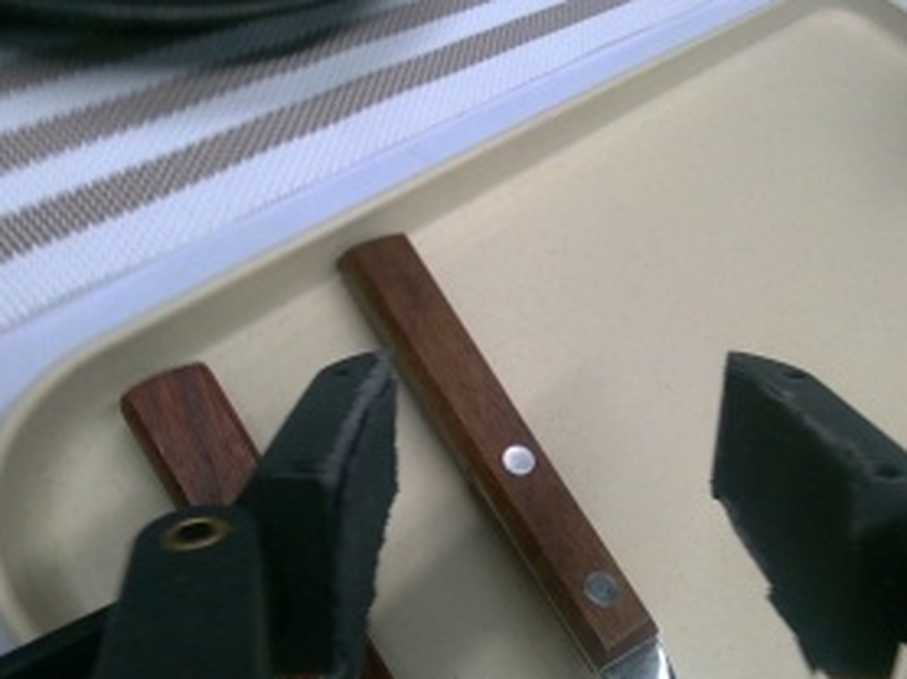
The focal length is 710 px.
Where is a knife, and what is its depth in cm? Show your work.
Pixel: (435, 354)
Edge pixels: (499, 518), (559, 479)
Span in the image = sqrt((559 - 499)^2 + (518 - 479)^2) = 72 px
Real span ≈ 1.3 cm
Distance = focal length * real span / span in the image = 710 * 1.3 / 72 = 12.8 cm
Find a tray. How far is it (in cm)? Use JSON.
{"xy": [814, 204], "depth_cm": 23.1}
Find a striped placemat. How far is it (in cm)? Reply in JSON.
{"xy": [27, 158], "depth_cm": 15.8}
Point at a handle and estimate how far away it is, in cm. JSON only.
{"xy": [177, 406], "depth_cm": 12.4}
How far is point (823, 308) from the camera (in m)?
0.204
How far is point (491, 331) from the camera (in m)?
0.165
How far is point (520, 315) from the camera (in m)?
0.170
